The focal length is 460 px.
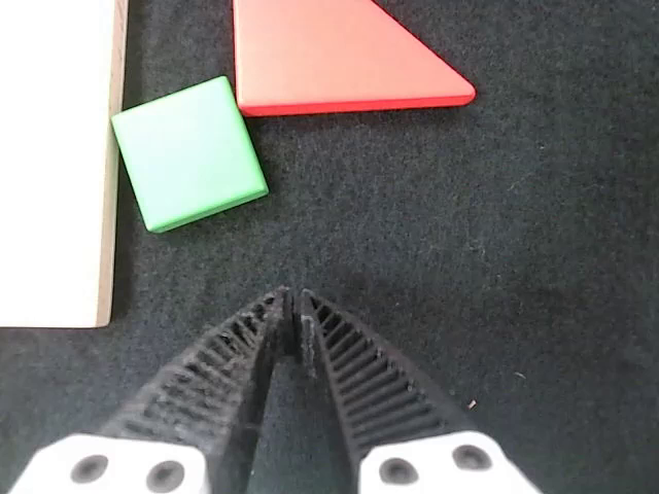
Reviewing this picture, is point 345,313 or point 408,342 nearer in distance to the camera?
point 345,313

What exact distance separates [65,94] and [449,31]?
0.125 meters

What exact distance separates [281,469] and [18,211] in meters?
0.112

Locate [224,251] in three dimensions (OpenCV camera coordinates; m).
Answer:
(-0.036, 0.001, 0.147)

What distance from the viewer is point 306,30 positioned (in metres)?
0.148

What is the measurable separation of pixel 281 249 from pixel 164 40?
7.9cm

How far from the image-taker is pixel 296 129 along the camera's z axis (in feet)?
0.496

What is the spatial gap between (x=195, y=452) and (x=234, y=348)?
0.033m

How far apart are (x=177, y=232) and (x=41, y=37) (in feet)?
0.244

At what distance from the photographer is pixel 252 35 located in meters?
0.148

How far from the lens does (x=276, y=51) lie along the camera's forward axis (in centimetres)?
14.7

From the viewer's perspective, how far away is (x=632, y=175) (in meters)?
0.150

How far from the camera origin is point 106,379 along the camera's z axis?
0.472ft

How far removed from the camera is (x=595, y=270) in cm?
14.7

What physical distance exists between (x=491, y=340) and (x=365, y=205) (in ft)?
0.190

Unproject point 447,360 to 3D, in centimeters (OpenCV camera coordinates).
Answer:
(3.4, 3.5, 14.4)

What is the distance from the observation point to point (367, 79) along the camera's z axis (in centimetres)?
14.7

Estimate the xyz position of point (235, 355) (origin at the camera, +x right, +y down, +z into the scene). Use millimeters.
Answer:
(-23, 24, 103)

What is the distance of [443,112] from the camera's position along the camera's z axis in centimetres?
15.3

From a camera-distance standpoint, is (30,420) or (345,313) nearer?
(345,313)
